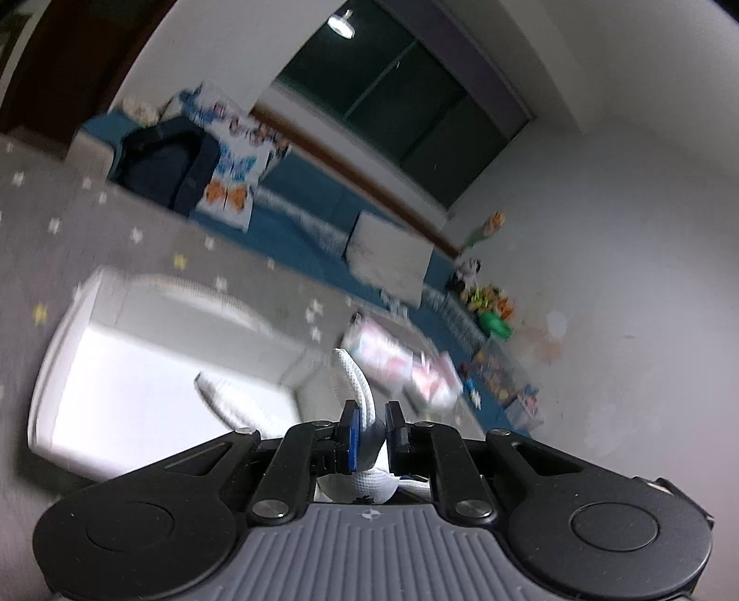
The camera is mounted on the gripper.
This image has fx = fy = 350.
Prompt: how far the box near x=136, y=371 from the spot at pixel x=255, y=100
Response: 1.87 m

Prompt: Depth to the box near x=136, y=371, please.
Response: 0.28 m

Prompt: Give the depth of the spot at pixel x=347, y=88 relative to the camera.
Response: 2.33 m

